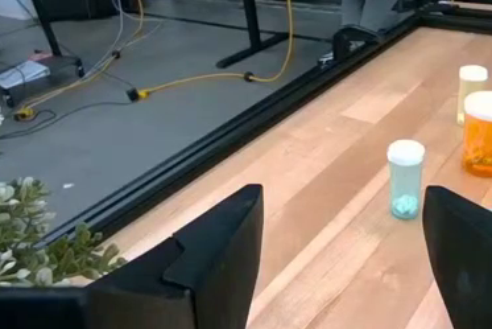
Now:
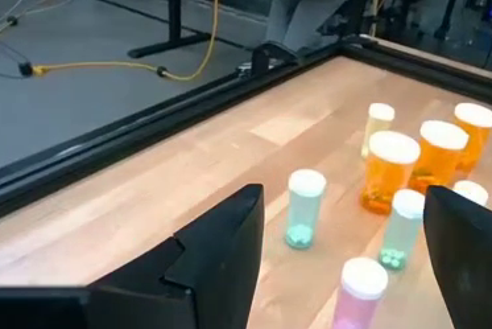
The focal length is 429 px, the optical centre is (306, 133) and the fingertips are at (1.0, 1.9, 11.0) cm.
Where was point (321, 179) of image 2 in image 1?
[419, 148]
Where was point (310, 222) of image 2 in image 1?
[414, 192]
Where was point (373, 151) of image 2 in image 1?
[470, 113]
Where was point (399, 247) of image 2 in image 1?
out of view
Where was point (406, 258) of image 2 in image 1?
out of view
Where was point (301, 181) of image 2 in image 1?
[399, 153]
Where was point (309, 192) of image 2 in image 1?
[409, 163]
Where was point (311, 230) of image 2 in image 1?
[416, 200]
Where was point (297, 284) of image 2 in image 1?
[408, 253]
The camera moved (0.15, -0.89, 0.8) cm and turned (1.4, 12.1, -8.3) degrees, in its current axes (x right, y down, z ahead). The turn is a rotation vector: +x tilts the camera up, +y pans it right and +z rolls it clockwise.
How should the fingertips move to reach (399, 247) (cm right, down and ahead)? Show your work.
Same point in image 1: out of view, so can't triangulate
Estimated depth: about 32.5 cm
Right of the camera = (x - centre x) * depth / focal length = (399 - 306) * 32.5 / 429 = 7.0 cm
Down from the camera = (y - centre y) * depth / focal length = (247 - 133) * 32.5 / 429 = 8.6 cm
From the fingertips = (right, down, depth) - fingertips = (7.0, 8.6, 32.5) - (1.0, 1.9, 11.0) = (6.0, 6.7, 21.5) cm
Between the fingers? no
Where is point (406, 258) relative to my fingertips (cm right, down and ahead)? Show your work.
Same point in image 1: out of view, so can't triangulate
Estimated depth: about 33.2 cm
Right of the camera: about 7.9 cm
Down from the camera: about 9.7 cm
From the fingertips = (right, down, depth) - fingertips = (7.9, 9.7, 33.2) - (1.0, 1.9, 11.0) = (6.9, 7.8, 22.2) cm
Between the fingers? no
